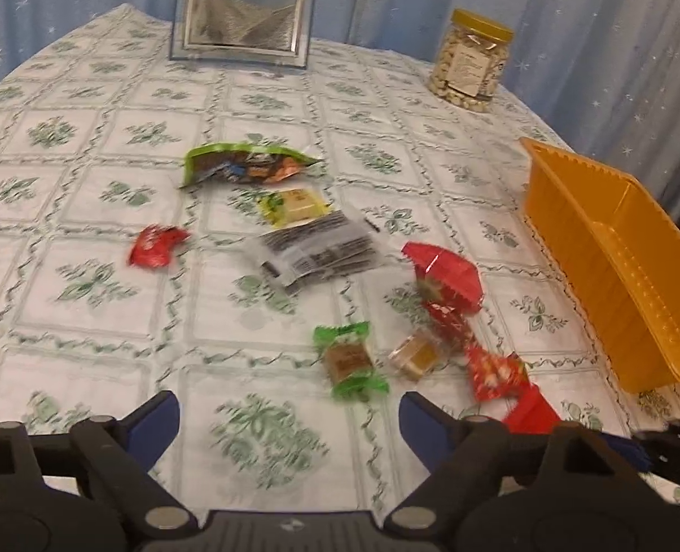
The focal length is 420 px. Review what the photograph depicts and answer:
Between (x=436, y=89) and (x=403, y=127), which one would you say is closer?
(x=403, y=127)

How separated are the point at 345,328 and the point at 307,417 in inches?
2.01

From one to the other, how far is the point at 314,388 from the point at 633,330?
227 mm

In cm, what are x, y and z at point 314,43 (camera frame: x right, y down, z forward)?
(-3.4, -40.0, 64.4)

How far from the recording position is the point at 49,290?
0.200m

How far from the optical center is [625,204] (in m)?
0.424

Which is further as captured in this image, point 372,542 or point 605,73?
point 605,73

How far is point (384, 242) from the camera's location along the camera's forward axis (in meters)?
0.304

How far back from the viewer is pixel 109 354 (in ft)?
0.612

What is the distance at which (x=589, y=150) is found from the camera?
0.912m

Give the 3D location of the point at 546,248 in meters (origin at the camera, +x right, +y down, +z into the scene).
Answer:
(0.194, -0.027, 0.362)

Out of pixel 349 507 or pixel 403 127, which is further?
pixel 403 127

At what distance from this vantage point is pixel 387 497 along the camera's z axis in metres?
0.176

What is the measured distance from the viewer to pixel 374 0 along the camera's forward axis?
66.8 cm

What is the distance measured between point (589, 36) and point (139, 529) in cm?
115.8

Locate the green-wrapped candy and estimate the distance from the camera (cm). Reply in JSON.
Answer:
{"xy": [350, 359], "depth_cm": 20.9}

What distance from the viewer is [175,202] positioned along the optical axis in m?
0.278

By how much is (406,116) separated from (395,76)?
0.165 meters
